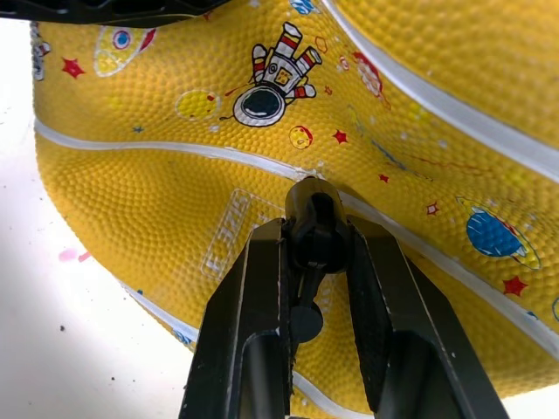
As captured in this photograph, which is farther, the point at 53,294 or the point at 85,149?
the point at 53,294

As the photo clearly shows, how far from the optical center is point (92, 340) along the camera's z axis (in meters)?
0.166

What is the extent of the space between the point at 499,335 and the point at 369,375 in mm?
36

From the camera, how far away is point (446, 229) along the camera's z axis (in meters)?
0.091

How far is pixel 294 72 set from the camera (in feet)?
0.312

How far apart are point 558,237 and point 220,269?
0.288 feet

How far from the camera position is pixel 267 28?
0.085m

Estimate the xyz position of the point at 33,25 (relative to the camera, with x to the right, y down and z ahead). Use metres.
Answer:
(-0.062, -0.046, 0.086)

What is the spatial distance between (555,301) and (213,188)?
9.7 cm

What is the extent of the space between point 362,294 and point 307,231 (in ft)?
0.066

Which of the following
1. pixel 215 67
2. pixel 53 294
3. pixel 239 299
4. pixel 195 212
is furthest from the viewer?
pixel 53 294

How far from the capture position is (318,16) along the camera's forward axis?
76mm

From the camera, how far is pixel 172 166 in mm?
111

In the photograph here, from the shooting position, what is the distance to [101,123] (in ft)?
0.318

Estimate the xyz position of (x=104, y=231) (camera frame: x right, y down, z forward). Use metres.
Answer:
(-0.054, 0.008, 0.105)

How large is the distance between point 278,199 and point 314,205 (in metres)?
0.027

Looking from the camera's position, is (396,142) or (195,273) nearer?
(396,142)

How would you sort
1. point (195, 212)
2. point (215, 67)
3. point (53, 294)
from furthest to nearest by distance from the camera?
point (53, 294) → point (195, 212) → point (215, 67)

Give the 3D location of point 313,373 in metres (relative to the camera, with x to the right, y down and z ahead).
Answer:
(0.010, 0.048, 0.098)

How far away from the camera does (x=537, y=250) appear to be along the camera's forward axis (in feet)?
0.248

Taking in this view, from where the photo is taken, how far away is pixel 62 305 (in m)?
0.170
